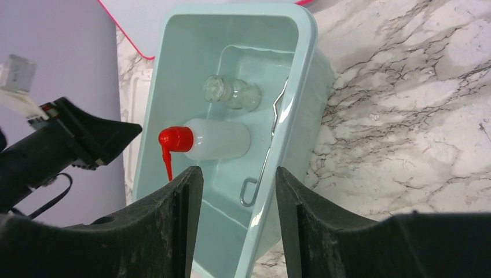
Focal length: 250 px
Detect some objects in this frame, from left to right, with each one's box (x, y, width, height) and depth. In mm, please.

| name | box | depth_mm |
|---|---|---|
| white cutting board | [98, 0, 200, 60] | 476 |
| light green plastic bin | [133, 3, 201, 275] | 327 |
| white squeeze bottle | [159, 119, 92, 62] | 330 |
| clear glass jar | [203, 75, 58, 37] | 360 |

